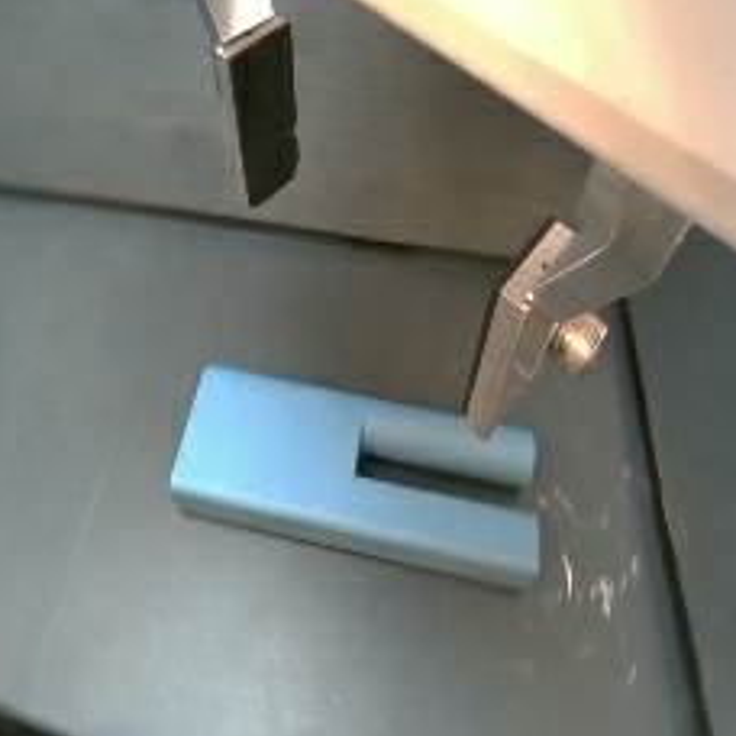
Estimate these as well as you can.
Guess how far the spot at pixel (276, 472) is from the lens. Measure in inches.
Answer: Maybe 8.2 in.
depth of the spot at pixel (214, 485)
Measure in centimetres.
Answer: Somewhere near 20.4 cm.
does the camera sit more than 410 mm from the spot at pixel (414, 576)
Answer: No.
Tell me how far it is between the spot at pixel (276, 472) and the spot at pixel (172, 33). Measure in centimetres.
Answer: My estimate is 20.0 cm.
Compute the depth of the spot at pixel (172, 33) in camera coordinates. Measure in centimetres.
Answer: The depth is 27.6 cm.
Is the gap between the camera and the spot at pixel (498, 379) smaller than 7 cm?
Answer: No.
